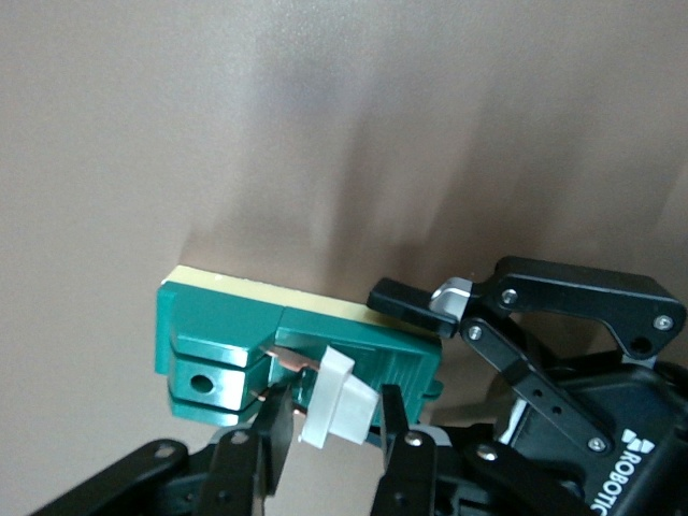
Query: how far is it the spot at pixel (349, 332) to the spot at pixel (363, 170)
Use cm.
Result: My estimate is 6.5 cm.
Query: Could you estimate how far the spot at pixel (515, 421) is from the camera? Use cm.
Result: It's roughly 16.0 cm from the lens.
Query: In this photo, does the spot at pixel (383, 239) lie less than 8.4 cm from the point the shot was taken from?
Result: No
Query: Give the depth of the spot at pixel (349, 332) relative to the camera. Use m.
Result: I'd estimate 0.166 m.
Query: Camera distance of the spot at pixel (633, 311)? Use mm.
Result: Around 134 mm.
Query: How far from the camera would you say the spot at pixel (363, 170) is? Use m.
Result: I'd estimate 0.166 m.
